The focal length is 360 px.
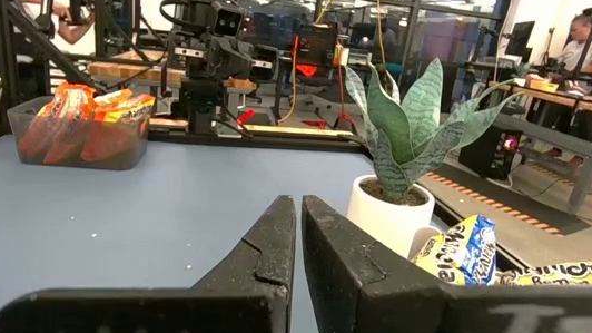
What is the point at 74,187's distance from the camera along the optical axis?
497 millimetres

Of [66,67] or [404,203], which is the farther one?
[66,67]

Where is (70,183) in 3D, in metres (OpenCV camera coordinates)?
(-0.332, 0.025, 0.509)

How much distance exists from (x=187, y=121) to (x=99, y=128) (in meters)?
0.242

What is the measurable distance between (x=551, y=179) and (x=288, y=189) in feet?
11.971

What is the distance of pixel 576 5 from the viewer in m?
3.734

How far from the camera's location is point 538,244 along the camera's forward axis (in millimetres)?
2283

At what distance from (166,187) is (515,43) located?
171.65 inches

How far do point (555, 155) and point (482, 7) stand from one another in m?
2.006

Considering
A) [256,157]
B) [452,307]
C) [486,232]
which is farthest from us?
[256,157]

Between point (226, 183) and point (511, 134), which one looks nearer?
point (226, 183)

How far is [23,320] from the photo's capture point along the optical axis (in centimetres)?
3.5

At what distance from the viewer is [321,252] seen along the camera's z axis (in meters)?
0.083

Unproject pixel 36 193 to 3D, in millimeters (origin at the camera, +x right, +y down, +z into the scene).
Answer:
(-355, 37, 468)

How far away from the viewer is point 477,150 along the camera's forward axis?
130.68 inches

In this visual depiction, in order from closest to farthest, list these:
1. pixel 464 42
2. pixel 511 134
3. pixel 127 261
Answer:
pixel 127 261, pixel 511 134, pixel 464 42

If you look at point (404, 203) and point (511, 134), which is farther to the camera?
point (511, 134)

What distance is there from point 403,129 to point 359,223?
12.4cm

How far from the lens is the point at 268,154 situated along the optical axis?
729 millimetres

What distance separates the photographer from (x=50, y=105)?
56.0 cm

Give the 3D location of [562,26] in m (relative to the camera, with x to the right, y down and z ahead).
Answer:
(2.727, -1.443, 3.854)

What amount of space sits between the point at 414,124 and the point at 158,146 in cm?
48.0

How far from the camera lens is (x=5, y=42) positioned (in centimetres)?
58.5
